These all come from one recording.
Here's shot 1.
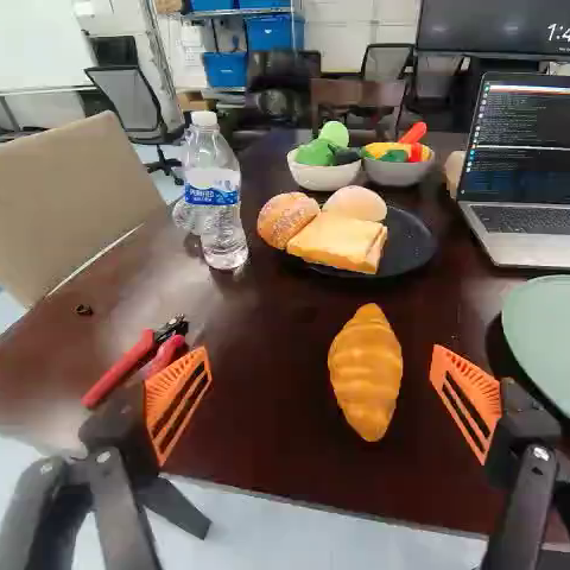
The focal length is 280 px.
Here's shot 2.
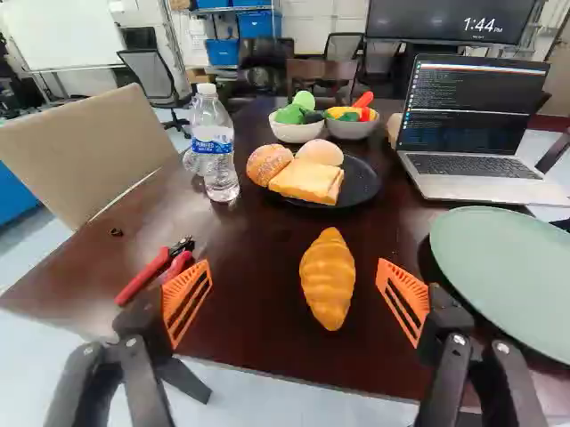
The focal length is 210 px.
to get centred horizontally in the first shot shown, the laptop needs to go left.
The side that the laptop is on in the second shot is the right.
